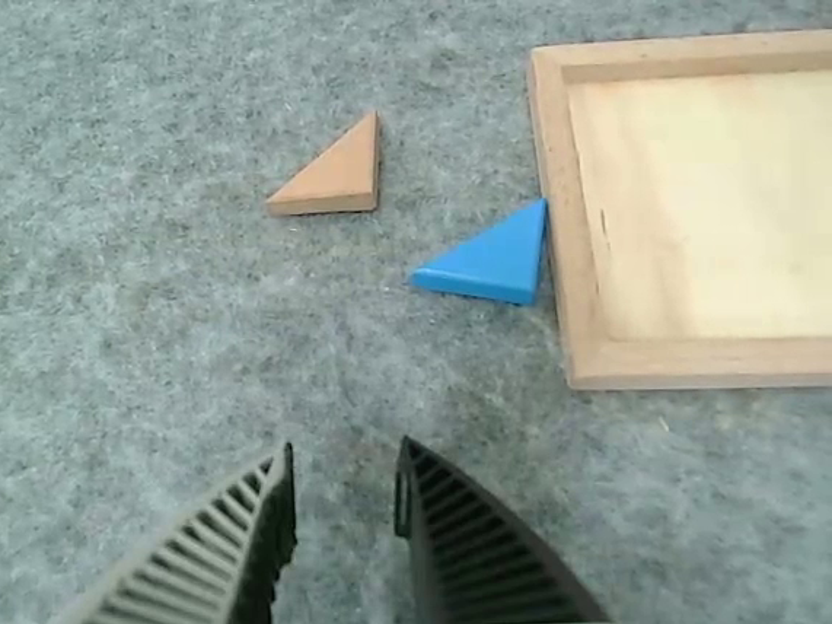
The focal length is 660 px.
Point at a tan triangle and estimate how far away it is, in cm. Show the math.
Location: (338, 175)
Opposite edges: (318, 156), (365, 212)
Apparent size = sqrt((365 - 318)**2 + (212 - 156)**2) = 73 px
Real size ~ 2.3 cm
Distance from the camera = focal length * real size / apparent size = 660 * 2.3 / 73 = 20.8 cm
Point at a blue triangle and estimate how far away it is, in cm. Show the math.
Location: (490, 261)
Opposite edges: (474, 235), (513, 303)
Apparent size = sqrt((513 - 474)**2 + (303 - 235)**2) = 78 px
Real size ~ 2.3 cm
Distance from the camera = focal length * real size / apparent size = 660 * 2.3 / 78 = 19.5 cm
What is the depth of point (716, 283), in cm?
18.5
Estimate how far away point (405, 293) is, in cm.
19.5
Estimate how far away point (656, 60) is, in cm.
21.6
